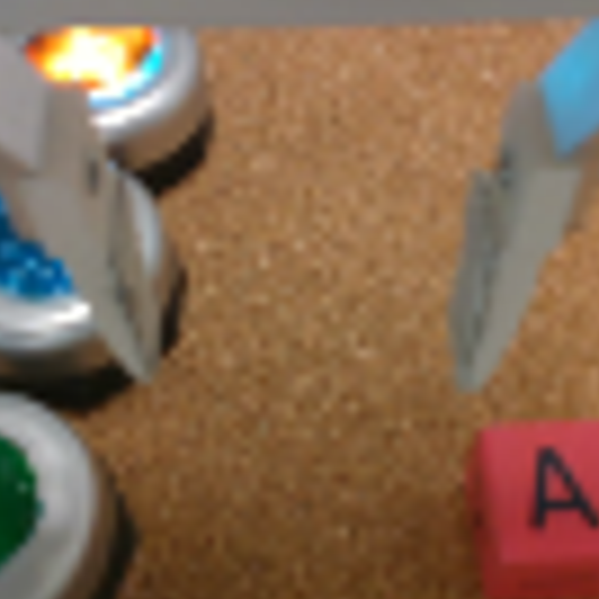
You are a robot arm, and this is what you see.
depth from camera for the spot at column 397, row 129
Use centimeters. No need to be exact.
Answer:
34cm.
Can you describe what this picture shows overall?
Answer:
Two gripper fingers reach down from the top over a speckled brown surface. Three round silver containers with colourful tops are along the left side, one of them partly hidden behind a finger. A red block marked with a black letter A sits at the lower right.
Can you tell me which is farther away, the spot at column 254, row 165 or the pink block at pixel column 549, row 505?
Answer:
The spot at column 254, row 165, it's more distant.
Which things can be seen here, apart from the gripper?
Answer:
Three round silver containers and a red lettered block.
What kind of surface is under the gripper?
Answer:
It is a speckled brown surface that looks like cork.
